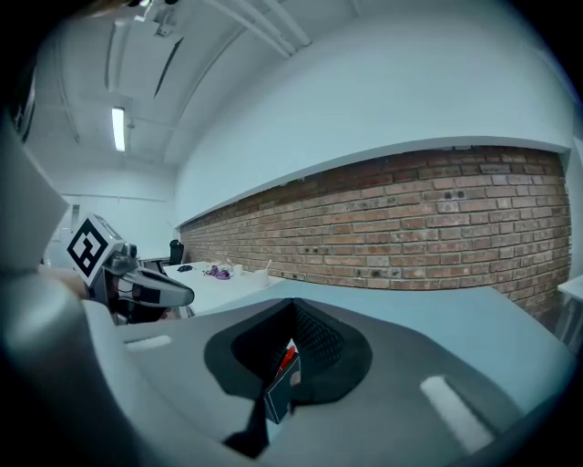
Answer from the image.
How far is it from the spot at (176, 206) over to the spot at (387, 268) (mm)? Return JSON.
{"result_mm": 3778}
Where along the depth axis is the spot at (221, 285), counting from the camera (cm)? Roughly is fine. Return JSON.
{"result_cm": 80}
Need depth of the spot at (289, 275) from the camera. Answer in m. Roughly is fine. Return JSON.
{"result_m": 0.90}
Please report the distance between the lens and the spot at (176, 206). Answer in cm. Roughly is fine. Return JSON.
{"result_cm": 256}
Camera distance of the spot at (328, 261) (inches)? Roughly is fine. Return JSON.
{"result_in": 29}
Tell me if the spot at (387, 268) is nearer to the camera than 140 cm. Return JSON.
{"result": true}
